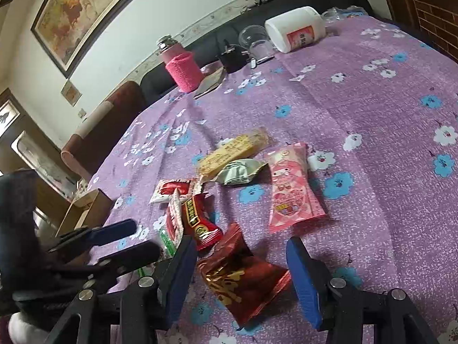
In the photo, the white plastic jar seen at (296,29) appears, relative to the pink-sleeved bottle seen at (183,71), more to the right.
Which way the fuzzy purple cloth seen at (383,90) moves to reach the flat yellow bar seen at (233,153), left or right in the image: left.
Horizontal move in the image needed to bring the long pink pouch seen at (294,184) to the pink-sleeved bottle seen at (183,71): left.
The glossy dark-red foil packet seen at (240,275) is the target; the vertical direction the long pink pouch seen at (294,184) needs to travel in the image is down.
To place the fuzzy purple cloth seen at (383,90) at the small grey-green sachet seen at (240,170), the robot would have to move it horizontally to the left in the image.
